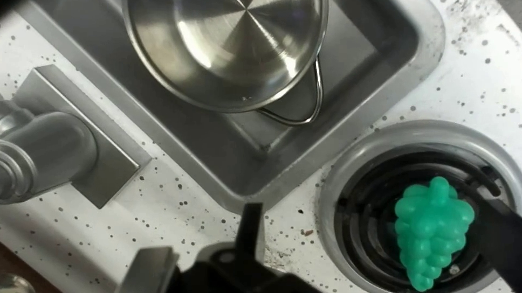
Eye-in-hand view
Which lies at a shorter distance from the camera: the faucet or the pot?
faucet
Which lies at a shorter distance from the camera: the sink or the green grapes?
green grapes
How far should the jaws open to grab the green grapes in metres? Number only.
0.040
